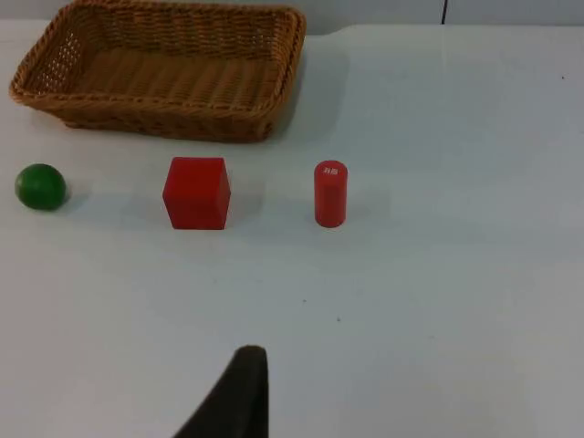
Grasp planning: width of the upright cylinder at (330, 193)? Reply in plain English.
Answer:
The upright cylinder at (330, 193) is approximately 2.9 cm in width.
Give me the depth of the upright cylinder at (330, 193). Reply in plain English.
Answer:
The upright cylinder at (330, 193) sits 47.8 cm from the camera.
